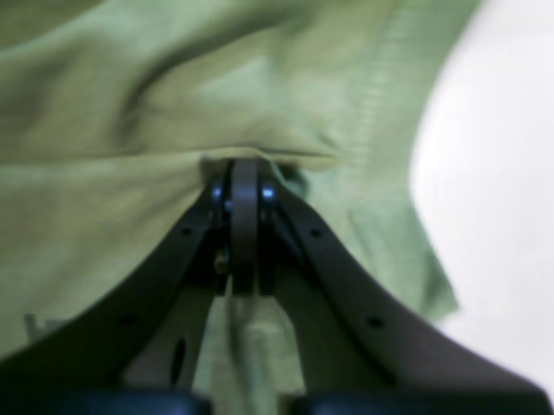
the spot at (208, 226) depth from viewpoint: 3.3in
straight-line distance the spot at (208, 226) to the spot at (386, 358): 2.0in
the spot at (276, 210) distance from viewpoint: 3.6in
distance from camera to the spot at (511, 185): 5.6in
